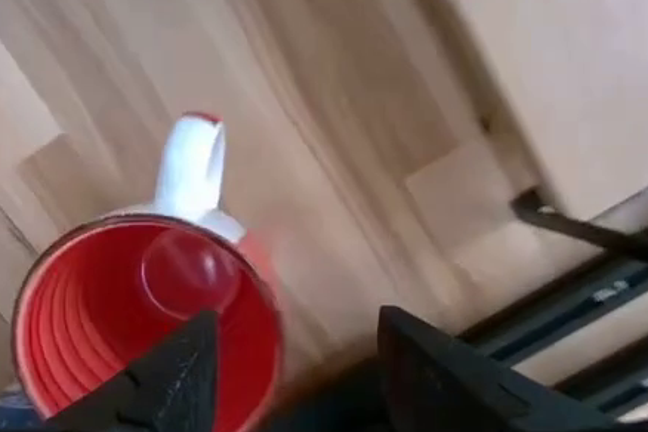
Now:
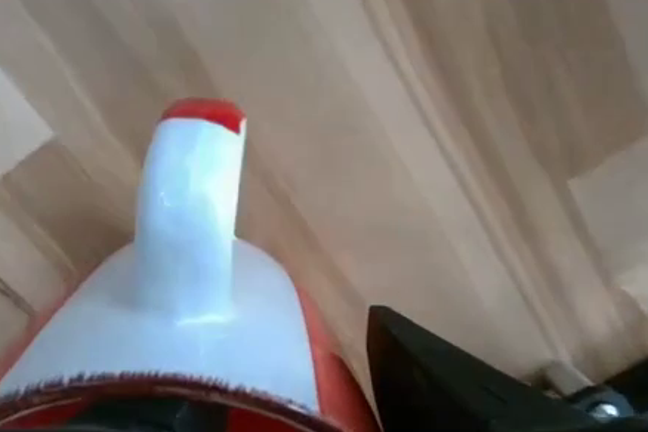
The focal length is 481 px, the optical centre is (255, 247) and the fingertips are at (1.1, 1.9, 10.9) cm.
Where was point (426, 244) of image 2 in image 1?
[306, 218]
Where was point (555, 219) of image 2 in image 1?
[398, 205]
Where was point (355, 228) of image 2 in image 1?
[259, 204]
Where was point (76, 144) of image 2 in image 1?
[75, 138]
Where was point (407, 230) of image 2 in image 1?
[293, 207]
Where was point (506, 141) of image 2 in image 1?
[357, 149]
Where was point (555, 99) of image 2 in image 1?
[388, 122]
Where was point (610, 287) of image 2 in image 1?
[446, 260]
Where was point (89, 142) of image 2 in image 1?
[83, 138]
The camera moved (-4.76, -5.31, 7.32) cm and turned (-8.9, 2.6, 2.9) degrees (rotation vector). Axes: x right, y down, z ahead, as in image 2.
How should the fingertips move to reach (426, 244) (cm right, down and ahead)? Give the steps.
Same point in image 1: (306, 218)
Lens distortion: small
Without the rotation = (306, 218) rotated by (8.9, -2.6, -2.9) degrees = (281, 140)
Disparity in x = 281 - 426 = -145 px
Pixels from centre = 281 - 255 = 26 px
Depth = (focal length * move right - pixels from centre * move ahead) / disparity = (481 * (-4.76) - 26 * 7.32) / (-145) = (-2289.56 - 190.32) / (-145) = -2479.88 / (-145) = 17.1 cm
Right of the camera = (x - centre x) * depth / focal length = (426 - 255) * 17.1 / 481 = 6.1 cm
Down from the camera = (y - centre y) * depth / focal length = (244 - 247) * 17.1 / 481 = -0.1 cm
From the fingertips = (right, down, depth) - fingertips = (6.1, -0.1, 17.1) - (1.1, 1.9, 10.9) = (5.0, -2.0, 6.2) cm
Is that point where the fingertips would close? no
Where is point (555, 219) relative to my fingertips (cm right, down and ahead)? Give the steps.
Same point in image 1: (398, 205)
Lens distortion: small
Without the rotation = (398, 205) rotated by (8.9, -2.6, -2.9) degrees = (374, 122)
Disparity in x = 374 - 555 = -181 px
Pixels from centre = 374 - 255 = 119 px
Depth = (focal length * move right - pixels from centre * move ahead) / disparity = (481 * (-4.76) - 119 * 7.32) / (-181) = (-2289.56 - 871.08) / (-181) = -3160.64 / (-181) = 17.5 cm
Right of the camera = (x - centre x) * depth / focal length = (555 - 255) * 17.5 / 481 = 10.9 cm
Down from the camera = (y - centre y) * depth / focal length = (219 - 247) * 17.5 / 481 = -1.0 cm
From the fingertips = (right, down, depth) - fingertips = (10.9, -1.0, 17.5) - (1.1, 1.9, 10.9) = (9.8, -2.9, 6.6) cm
Is that point where the fingertips would close? no
